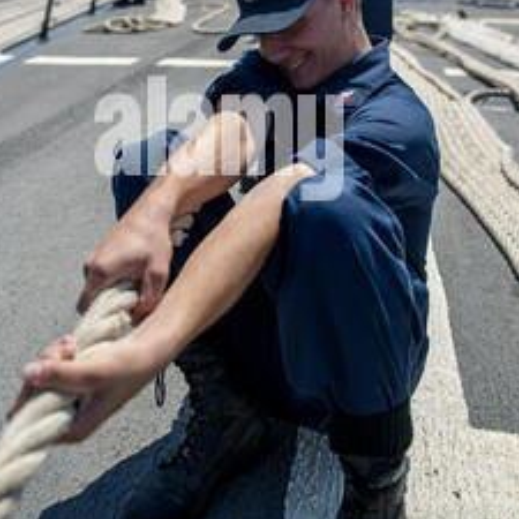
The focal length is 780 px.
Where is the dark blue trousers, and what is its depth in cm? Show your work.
Location: (314, 310)
Edge pixels: (169, 132), (409, 441)
Size in the image = √((409 - 169)² + (441 - 132)²) = 391 px
Physical size ≈ 47.5 cm
Depth = focal length × physical size / size in the image = 780 × 47.5 / 391 = 94.8 cm
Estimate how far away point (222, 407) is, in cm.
119.2
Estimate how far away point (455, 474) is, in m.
1.228
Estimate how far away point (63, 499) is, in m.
1.190
